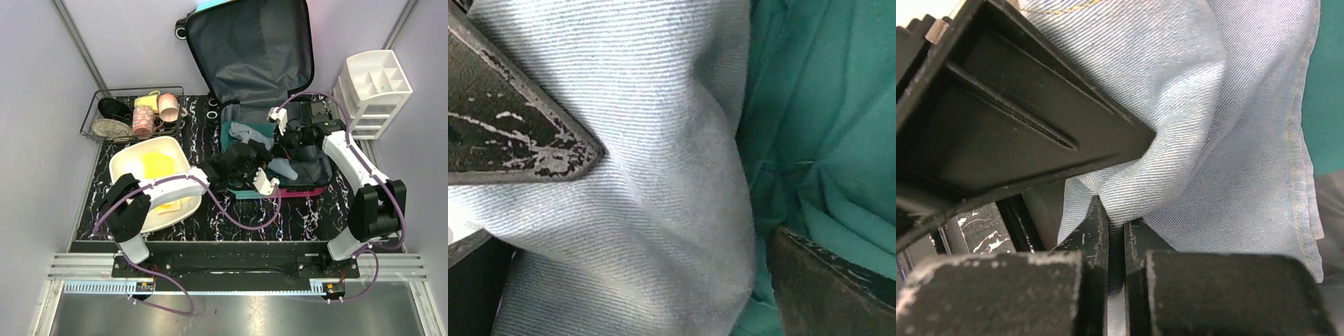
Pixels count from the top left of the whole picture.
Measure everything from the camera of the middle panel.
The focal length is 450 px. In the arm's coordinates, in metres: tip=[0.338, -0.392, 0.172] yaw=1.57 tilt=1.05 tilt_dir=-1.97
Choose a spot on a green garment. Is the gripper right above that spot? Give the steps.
Green garment: pixel (849, 102)
Spot straight below the gripper: (773, 184)
Gap right in the picture ≈ 0.011 m
Gap up in the picture ≈ 0.034 m
Picture right, in the arm's axes = (cos(yaw), sin(yaw)) = (cos(1.57), sin(1.57)) = (0.001, 1.000)
Picture up, in the arm's axes = (-sin(yaw), cos(yaw)) = (-1.000, 0.001)
Move = gap right × picture right + gap up × picture up = 0.011 × (0.001, 1.000) + 0.034 × (-1.000, 0.001) = (-0.034, 0.011) m
New position = tip + move = (0.338, -0.392) + (-0.034, 0.011) = (0.304, -0.381) m
Length of the move = √((-0.034)² + 0.011²) = 0.036 m
Lined up (within 0.02 m)? 0.036 ≥ 0.02, so no
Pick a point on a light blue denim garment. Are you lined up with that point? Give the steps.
Light blue denim garment: pixel (630, 126)
Spot straight below the gripper: (773, 184)
Gap right in the picture ≈ 0.016 m (measured parallel to the ground, though from here the point appears left of the landing spot)
Gap up in the picture ≈ 0.047 m
Picture right, in the arm's axes = (cos(yaw), sin(yaw)) = (cos(1.57), sin(1.57)) = (0.001, 1.000)
Picture up, in the arm's axes = (-sin(yaw), cos(yaw)) = (-1.000, 0.001)
Move = gap right × picture right + gap up × picture up = 0.016 × (0.001, 1.000) + 0.047 × (-1.000, 0.001) = (-0.047, 0.016) m
New position = tip + move = (0.338, -0.392) + (-0.047, 0.016) = (0.291, -0.376) m
Length of the move = √((-0.047)² + 0.016²) = 0.050 m
Lined up (within 0.02 m)? 0.050 ≥ 0.02, so no
